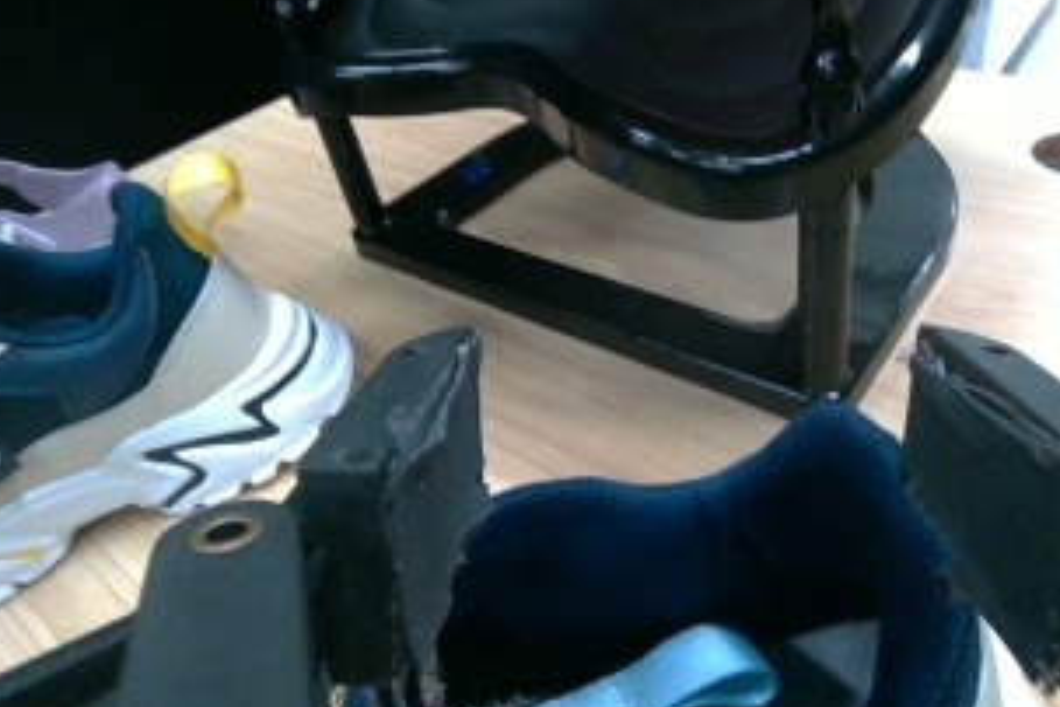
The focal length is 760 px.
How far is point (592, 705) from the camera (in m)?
0.15
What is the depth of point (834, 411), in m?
0.13
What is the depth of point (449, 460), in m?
0.09
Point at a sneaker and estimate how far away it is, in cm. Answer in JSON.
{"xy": [113, 379], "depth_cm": 23.6}
